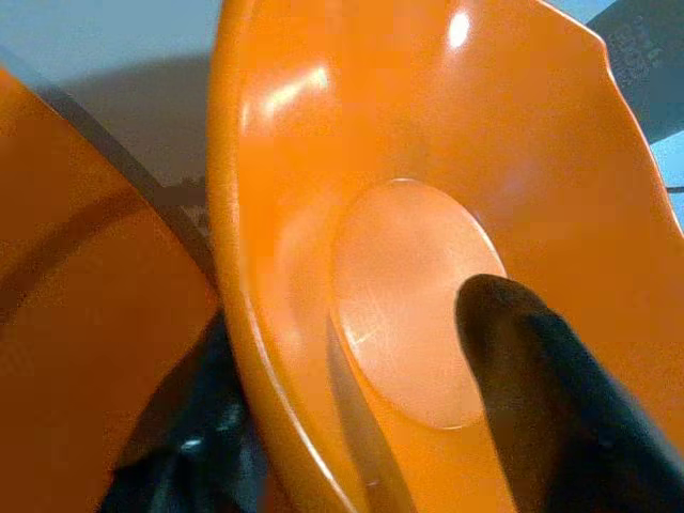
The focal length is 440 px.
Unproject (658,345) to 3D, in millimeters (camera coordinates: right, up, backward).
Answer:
(111, -31, -153)

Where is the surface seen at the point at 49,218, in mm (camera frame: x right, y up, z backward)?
(-65, 9, -94)

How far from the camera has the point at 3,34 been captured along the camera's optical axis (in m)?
0.106

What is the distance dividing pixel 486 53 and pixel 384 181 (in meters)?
0.059

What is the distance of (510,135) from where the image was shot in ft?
0.540

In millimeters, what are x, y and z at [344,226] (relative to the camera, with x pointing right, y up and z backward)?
(0, 10, -135)

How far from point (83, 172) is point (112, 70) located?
36 mm

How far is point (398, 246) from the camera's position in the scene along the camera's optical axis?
145mm

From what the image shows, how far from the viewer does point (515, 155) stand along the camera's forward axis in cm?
16.7

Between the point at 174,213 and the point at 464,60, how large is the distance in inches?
4.33

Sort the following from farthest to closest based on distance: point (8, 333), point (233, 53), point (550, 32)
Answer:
point (550, 32), point (8, 333), point (233, 53)

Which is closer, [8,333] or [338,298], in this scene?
[8,333]

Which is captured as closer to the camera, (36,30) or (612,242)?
(36,30)

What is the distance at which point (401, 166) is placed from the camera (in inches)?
6.01

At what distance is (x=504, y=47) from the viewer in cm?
15.4

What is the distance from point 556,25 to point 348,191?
0.100 metres

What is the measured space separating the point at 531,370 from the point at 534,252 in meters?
0.113

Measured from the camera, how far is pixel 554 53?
0.518ft

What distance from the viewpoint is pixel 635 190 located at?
0.164 metres

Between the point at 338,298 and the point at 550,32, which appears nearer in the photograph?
the point at 338,298

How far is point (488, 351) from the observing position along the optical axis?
0.288 ft

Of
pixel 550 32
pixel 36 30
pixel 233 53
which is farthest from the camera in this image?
pixel 550 32
